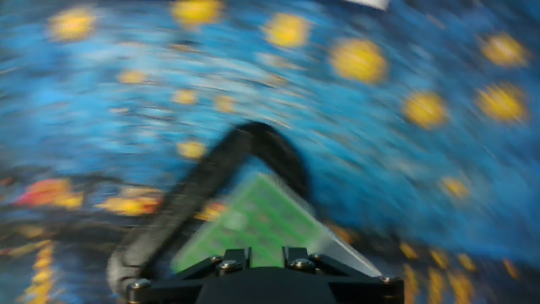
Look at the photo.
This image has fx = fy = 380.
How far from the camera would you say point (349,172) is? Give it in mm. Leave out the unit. 490
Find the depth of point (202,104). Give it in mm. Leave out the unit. 510
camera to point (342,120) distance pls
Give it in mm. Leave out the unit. 492
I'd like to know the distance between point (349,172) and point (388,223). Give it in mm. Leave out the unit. 80
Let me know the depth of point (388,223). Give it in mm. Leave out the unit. 484
